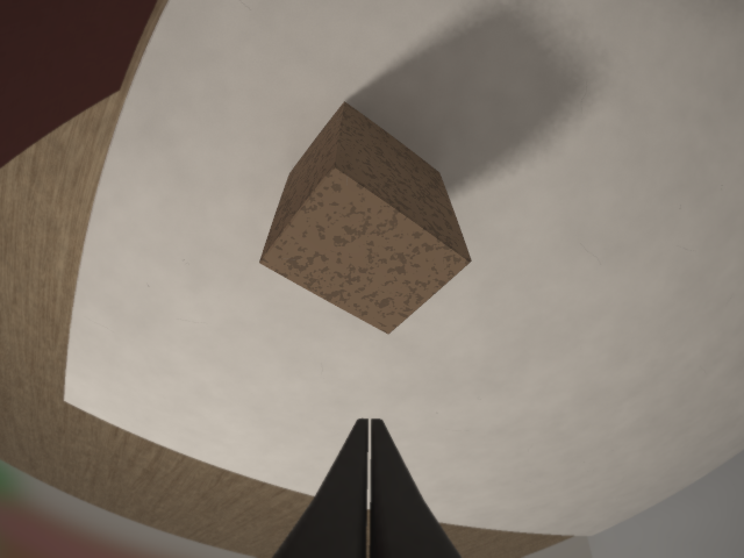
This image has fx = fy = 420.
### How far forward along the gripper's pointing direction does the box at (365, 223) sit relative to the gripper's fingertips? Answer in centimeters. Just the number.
8.1

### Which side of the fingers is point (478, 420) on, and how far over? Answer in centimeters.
right by 11.5

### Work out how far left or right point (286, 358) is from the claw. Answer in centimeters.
left by 7.5

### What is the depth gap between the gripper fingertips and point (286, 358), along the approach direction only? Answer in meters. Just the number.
0.174

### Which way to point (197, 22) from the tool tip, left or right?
left

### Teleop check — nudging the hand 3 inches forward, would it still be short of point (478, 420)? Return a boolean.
true

